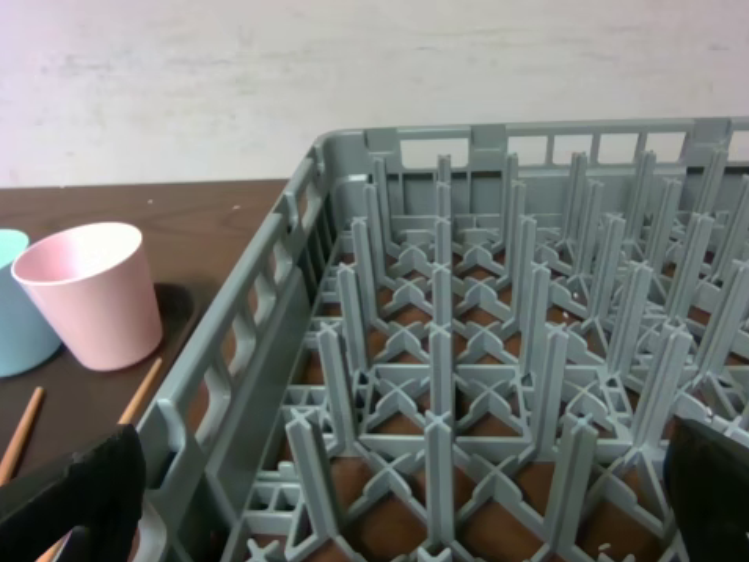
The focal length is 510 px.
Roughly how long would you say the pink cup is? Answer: About 99 mm
